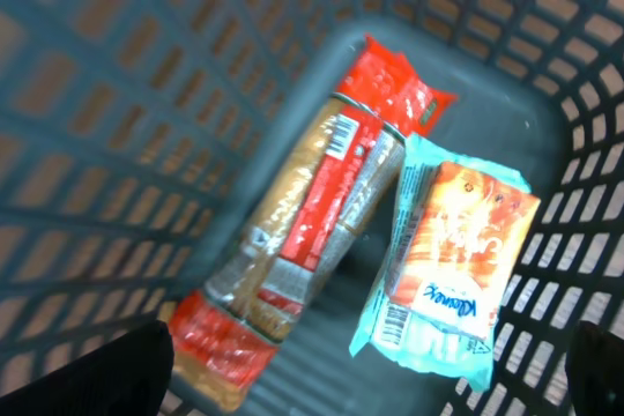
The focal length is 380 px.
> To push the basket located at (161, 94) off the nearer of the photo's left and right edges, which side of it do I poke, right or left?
right
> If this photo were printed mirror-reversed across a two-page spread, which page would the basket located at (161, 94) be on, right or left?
right
